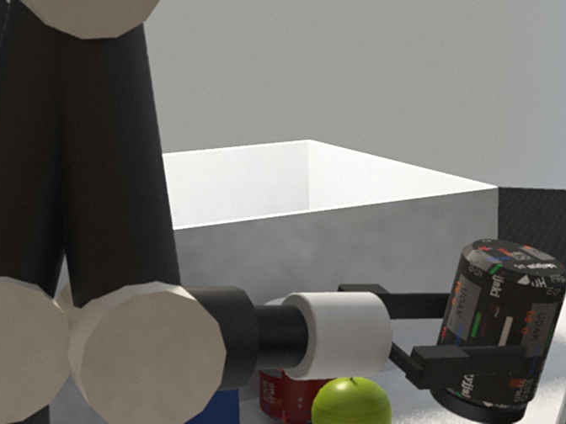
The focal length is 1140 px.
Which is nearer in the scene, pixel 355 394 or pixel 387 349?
pixel 387 349

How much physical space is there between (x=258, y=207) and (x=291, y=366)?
0.719 meters

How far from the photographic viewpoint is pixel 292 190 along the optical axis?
1.490 meters

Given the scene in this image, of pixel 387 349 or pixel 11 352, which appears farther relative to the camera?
pixel 387 349

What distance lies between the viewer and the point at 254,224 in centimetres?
102.7

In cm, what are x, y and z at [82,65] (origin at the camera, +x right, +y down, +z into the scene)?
(-11.7, -8.6, 67.0)

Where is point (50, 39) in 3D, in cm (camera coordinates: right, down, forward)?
(-13.5, -10.1, 67.0)

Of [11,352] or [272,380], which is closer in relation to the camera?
[11,352]

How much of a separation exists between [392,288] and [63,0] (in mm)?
547

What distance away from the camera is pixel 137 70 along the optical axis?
0.685 meters

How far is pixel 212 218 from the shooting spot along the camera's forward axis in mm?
1444

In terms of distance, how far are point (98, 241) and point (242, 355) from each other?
117 mm

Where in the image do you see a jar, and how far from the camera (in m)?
[501, 314], 0.815 m

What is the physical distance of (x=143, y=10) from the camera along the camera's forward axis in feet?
2.197

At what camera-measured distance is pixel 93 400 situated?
66.4cm

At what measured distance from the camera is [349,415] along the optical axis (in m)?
0.901

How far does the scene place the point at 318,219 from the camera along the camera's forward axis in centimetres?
105.7

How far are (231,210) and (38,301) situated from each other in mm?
781
